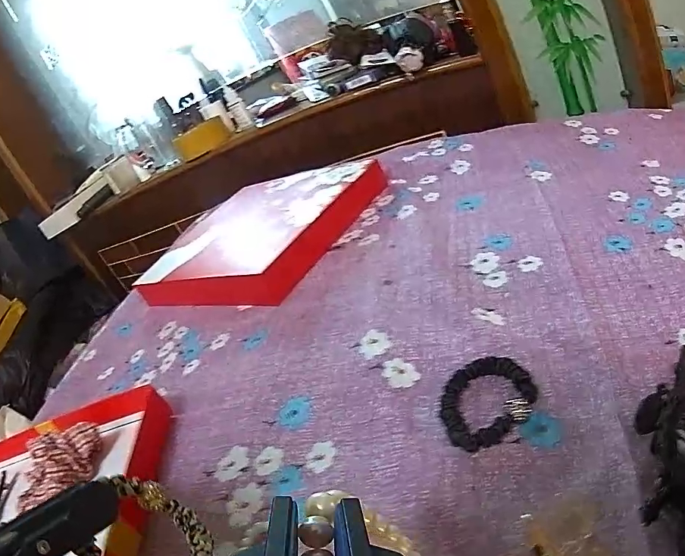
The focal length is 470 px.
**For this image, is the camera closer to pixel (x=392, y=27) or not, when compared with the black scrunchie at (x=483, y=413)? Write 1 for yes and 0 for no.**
0

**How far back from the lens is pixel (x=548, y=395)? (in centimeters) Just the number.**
22.0

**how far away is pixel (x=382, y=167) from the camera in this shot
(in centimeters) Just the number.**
60.5

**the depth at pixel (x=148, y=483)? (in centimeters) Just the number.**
16.4

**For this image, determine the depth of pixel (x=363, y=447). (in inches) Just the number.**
9.4

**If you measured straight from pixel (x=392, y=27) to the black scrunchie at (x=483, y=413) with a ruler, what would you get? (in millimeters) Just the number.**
752

